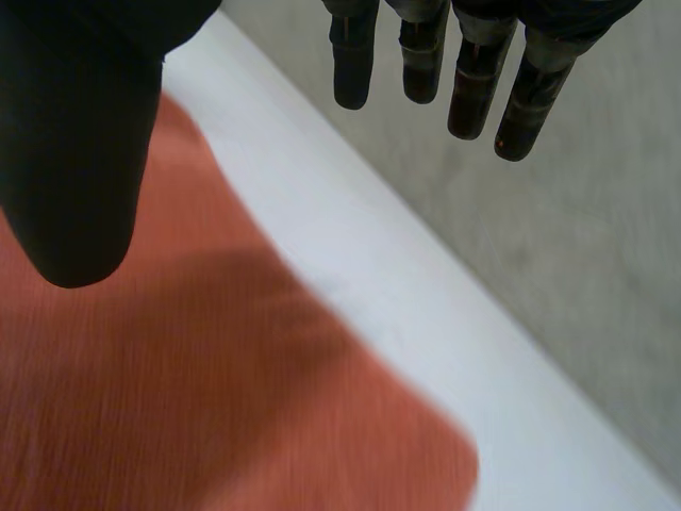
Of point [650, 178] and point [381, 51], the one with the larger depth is point [381, 51].
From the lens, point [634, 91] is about 21.1 inches away.
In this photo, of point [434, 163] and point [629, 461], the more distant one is point [434, 163].
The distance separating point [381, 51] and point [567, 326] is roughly 20.5 inches.
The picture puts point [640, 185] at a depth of 21.4 inches.
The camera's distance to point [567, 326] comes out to 23.6 inches.
